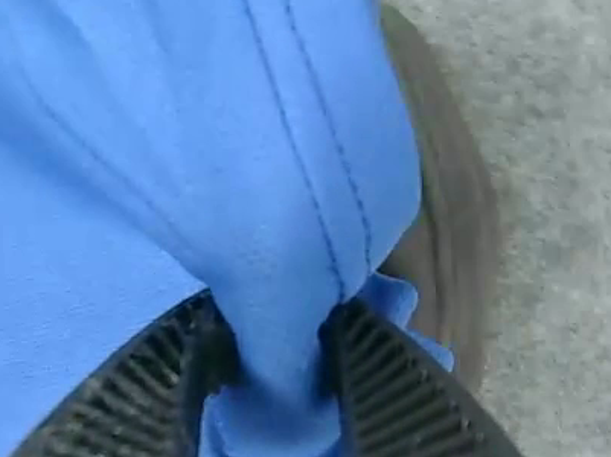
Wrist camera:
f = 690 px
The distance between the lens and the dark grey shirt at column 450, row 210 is 9.9 inches.
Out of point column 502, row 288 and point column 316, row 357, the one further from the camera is point column 502, row 288.
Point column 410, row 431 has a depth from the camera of 3.7 inches.
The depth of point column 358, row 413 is 3.9 inches.
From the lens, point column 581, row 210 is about 9.9 inches away.
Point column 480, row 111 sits 9.8 inches from the camera.
